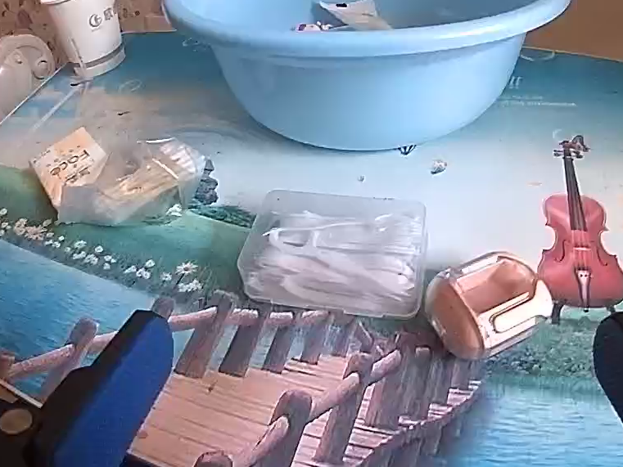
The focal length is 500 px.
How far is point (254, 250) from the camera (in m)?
0.218
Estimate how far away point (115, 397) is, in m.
0.076
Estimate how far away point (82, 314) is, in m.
0.215
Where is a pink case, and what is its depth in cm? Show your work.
Pixel: (489, 303)
Edge pixels: (432, 330), (541, 279)
Apparent span = sqrt((541 - 432)^2 + (330 - 279)^2) = 120 px
Real span: about 4.9 cm
Depth = focal length * real span / apparent span = 500 * 4.9 / 120 = 20.4 cm
